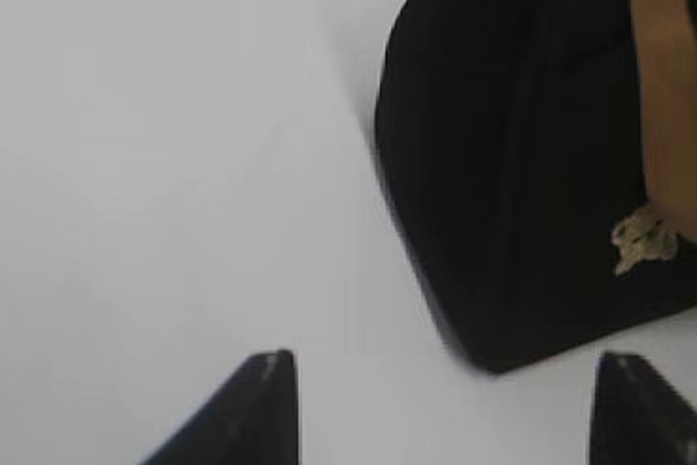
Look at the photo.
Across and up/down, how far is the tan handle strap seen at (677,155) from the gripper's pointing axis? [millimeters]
The in-plane displacement from the gripper axis to the tan handle strap seen at (677,155) amounts to 78 mm to the right and 29 mm down.
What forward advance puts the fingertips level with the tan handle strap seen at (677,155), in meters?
In the gripper's forward direction, the gap from the tips to the tan handle strap seen at (677,155) measures 0.192 m.
